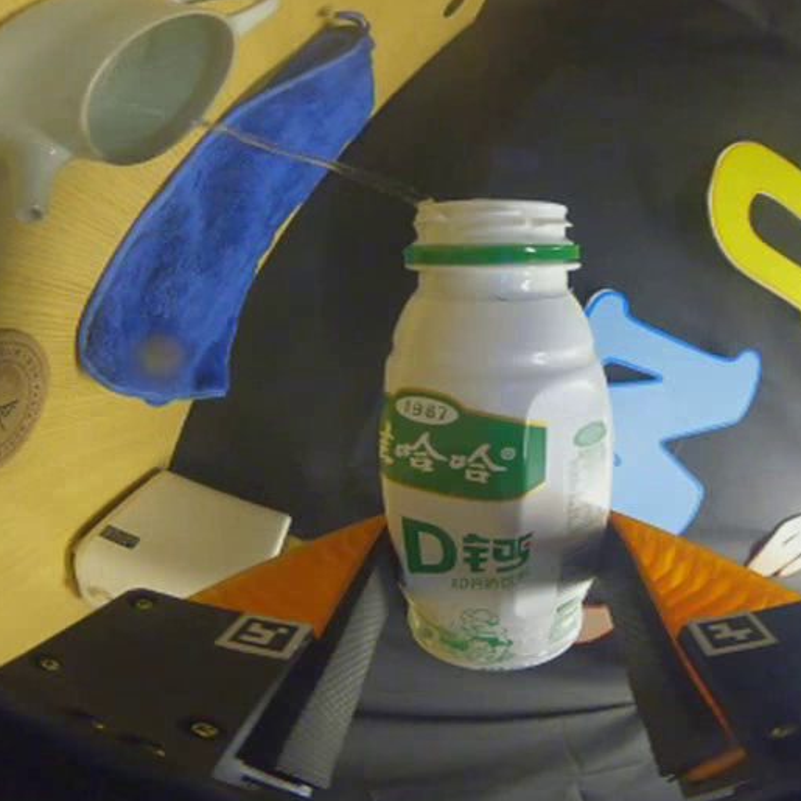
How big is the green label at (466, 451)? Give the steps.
Actual size: about 4.0 cm
Opposite edges: (380, 428), (544, 472)
Size in the image = sqrt((544 - 380)^2 + (472 - 428)^2) = 170 px
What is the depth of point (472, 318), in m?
0.10
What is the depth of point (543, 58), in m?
0.50
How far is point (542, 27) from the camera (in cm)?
50.0
